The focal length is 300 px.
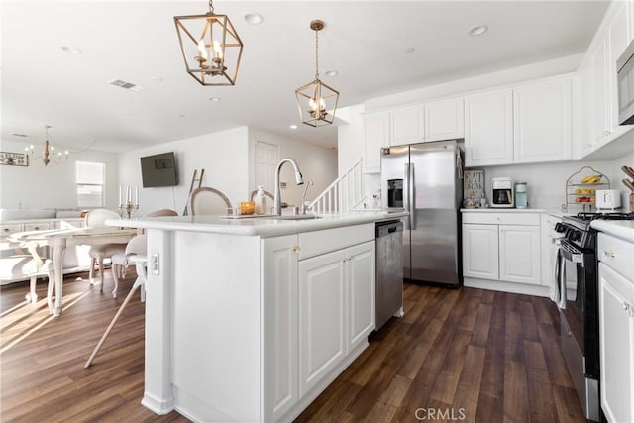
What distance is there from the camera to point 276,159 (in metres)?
7.25

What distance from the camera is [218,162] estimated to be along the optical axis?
687 centimetres

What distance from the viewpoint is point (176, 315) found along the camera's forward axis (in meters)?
1.48

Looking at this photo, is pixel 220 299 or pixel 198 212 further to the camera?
pixel 198 212

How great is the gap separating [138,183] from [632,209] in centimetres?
1002

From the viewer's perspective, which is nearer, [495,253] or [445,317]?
[445,317]

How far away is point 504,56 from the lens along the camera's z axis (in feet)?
11.3

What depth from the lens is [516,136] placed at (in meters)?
3.54

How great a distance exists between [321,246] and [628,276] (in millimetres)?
1157

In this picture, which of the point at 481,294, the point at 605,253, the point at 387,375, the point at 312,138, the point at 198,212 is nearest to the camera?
the point at 605,253

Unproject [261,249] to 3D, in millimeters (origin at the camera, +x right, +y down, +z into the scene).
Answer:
(-222, 149, 1175)

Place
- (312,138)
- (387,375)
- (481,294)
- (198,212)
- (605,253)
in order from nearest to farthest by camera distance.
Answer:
(605,253) < (387,375) < (198,212) < (481,294) < (312,138)

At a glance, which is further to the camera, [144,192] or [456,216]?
[144,192]

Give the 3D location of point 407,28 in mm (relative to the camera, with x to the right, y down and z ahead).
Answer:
(875, -1769, 2857)

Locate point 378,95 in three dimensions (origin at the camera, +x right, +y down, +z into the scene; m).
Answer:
(0.97, -1.81, 4.63)

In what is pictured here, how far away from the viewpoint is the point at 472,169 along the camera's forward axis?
406 centimetres

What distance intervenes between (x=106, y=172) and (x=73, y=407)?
924 centimetres

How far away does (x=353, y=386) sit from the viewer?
1656 mm

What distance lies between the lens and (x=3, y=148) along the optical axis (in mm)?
7086

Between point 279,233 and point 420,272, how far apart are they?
117 inches

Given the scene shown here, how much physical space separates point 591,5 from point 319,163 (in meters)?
6.63

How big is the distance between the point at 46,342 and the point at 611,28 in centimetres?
493

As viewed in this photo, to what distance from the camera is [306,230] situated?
1.39m
